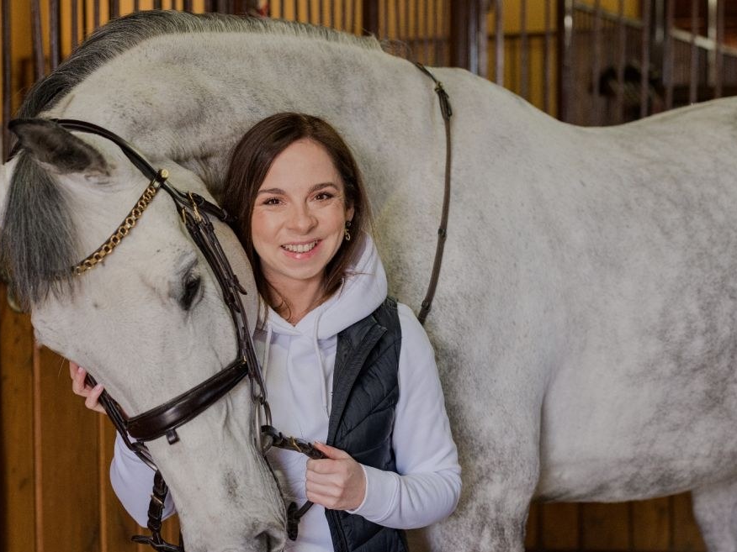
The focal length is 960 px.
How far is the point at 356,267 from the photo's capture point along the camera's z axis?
4.37 ft

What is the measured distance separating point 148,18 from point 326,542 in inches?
31.1

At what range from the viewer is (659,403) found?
1813 millimetres

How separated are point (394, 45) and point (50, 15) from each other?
0.78 m

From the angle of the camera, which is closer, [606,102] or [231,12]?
[231,12]

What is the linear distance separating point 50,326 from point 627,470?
1166 mm

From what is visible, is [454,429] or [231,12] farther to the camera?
[231,12]

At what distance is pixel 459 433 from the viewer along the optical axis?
154cm

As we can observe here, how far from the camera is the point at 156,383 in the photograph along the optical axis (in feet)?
3.69

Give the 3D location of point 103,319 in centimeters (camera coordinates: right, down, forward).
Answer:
(-31, 5, 111)

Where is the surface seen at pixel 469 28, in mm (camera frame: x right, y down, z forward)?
(363, -889, 3450)

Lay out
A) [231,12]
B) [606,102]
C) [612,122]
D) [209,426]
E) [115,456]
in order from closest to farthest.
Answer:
1. [209,426]
2. [115,456]
3. [231,12]
4. [612,122]
5. [606,102]

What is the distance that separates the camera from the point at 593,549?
3.39m

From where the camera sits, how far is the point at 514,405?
1.58 m

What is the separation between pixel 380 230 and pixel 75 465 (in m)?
1.06

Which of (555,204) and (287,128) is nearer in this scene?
(287,128)

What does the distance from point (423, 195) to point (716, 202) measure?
2.39 feet

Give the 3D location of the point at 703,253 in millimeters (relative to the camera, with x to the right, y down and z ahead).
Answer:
(652, -44, 1888)

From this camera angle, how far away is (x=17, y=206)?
3.63 ft

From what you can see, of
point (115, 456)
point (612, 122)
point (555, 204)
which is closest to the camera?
point (115, 456)

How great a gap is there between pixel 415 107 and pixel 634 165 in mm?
538

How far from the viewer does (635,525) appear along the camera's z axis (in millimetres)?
3349

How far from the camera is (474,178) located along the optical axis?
1.65 m
